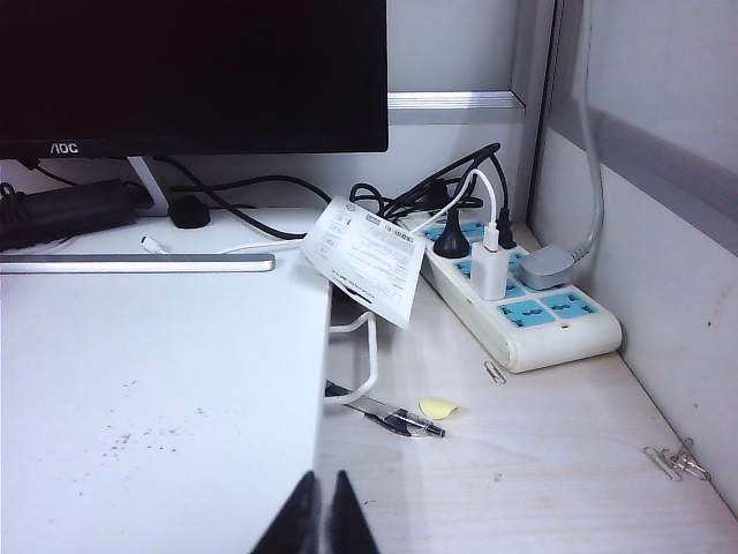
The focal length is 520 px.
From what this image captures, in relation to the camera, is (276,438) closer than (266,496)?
No

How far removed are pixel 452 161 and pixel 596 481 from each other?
40.8 centimetres

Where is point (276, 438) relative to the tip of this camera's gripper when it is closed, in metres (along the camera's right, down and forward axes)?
(-0.042, 0.046, 0.174)

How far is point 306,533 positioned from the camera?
0.081 meters

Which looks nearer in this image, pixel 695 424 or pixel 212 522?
pixel 212 522

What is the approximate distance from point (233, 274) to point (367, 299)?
11.6cm

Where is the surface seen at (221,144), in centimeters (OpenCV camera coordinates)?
(-13.0, -11.0, 44.4)

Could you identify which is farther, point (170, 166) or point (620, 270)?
point (170, 166)

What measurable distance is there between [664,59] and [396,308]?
0.270 meters

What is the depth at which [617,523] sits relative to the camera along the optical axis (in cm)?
29.9

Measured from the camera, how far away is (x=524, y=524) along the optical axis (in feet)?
0.978

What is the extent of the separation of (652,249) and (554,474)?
0.185m

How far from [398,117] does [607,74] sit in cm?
22.7

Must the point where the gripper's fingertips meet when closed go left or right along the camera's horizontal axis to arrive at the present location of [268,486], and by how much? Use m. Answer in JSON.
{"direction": "left", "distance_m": 0.041}

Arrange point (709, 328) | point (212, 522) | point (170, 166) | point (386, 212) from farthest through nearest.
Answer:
point (386, 212) → point (170, 166) → point (709, 328) → point (212, 522)

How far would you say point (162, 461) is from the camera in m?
0.256

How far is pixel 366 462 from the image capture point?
33.8 cm

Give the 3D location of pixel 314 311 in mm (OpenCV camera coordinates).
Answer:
(-45, 26, 385)

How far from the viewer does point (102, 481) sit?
245 mm

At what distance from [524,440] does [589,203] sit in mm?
249

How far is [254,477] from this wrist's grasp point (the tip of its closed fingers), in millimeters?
169

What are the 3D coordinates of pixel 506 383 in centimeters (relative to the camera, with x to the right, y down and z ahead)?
(10.2, 8.4, 40.8)

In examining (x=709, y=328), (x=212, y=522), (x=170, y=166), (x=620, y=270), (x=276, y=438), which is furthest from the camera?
(x=170, y=166)

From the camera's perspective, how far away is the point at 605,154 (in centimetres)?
46.8

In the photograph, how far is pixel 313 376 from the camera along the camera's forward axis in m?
0.316

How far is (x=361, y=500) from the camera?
1.024ft

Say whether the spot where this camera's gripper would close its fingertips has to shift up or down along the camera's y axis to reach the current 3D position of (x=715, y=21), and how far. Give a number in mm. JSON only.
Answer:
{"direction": "up", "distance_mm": 196}
